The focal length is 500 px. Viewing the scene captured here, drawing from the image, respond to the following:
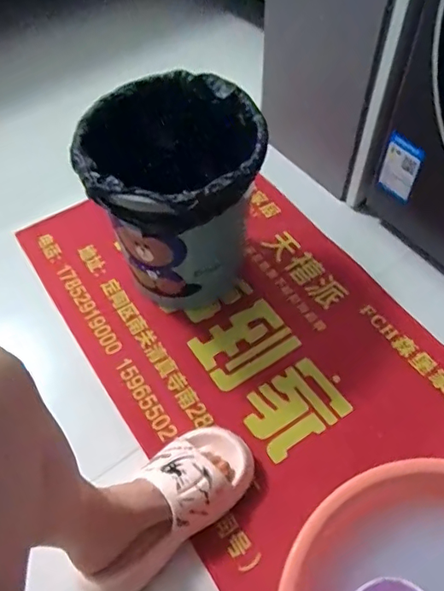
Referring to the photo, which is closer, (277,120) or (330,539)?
(330,539)

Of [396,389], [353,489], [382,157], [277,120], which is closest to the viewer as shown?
[353,489]

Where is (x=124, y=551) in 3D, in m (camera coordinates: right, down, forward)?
(-0.122, 0.320, 0.616)

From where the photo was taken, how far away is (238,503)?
26.93 inches

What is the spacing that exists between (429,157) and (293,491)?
0.549 metres

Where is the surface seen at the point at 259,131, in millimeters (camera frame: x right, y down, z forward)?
(51, -221, 694)

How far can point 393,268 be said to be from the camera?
0.943 m

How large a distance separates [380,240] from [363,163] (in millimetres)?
150

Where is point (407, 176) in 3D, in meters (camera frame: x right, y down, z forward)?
(0.310, -0.199, 0.851)

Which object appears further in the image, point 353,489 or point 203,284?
point 203,284

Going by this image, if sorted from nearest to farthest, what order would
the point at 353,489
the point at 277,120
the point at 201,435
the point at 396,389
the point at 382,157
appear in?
the point at 353,489, the point at 201,435, the point at 396,389, the point at 382,157, the point at 277,120

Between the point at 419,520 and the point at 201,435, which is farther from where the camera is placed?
the point at 201,435

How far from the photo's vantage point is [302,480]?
0.701 metres

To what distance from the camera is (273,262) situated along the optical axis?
0.926 metres

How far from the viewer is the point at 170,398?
0.777 m

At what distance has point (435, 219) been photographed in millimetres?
875

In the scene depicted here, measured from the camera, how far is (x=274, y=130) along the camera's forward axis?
1101 millimetres

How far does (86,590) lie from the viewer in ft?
1.962

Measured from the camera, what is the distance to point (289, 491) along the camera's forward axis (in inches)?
27.35

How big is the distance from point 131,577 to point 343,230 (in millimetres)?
676

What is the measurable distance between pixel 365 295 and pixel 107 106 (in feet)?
1.678

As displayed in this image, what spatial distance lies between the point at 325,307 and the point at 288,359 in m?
0.120

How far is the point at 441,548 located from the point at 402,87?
0.642 meters
